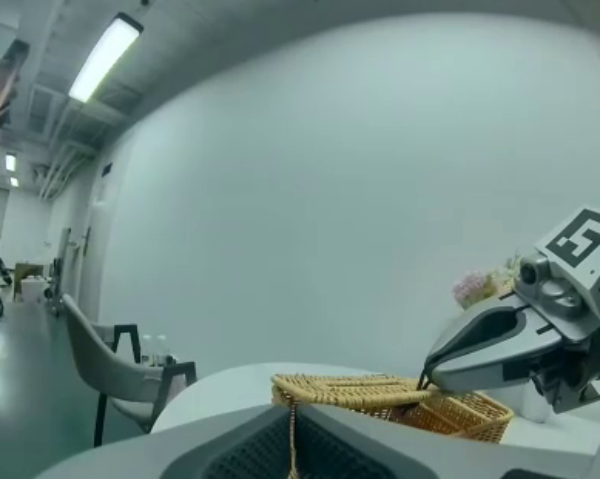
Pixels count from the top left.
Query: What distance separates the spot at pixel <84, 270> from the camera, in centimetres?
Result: 208.8
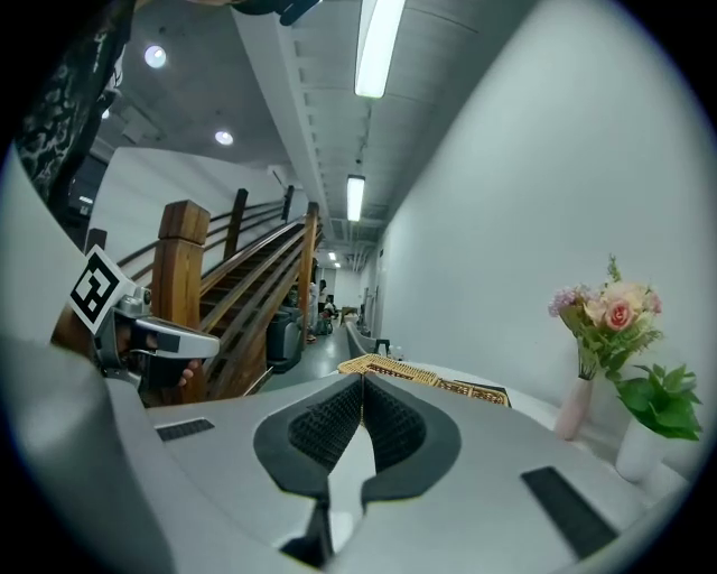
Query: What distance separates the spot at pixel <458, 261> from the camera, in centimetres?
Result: 86.0
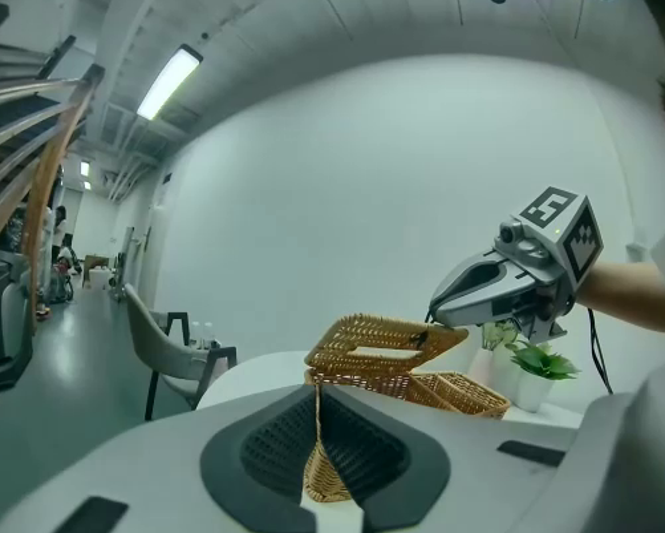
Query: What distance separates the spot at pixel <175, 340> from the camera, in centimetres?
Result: 89.5
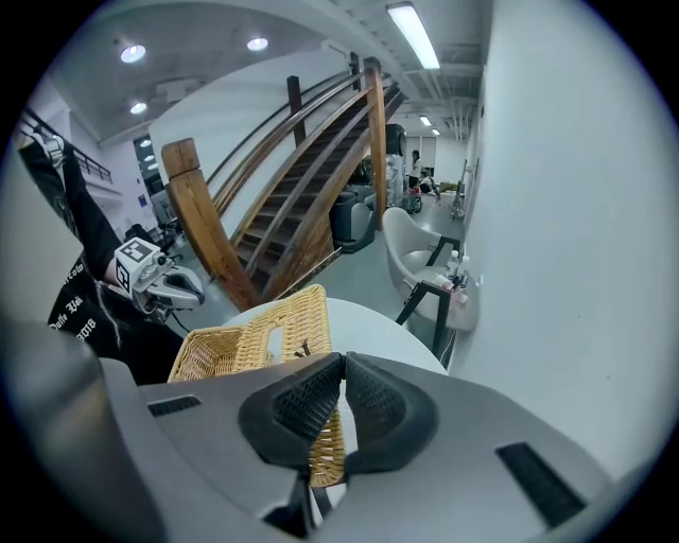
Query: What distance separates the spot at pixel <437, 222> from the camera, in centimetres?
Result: 269.6
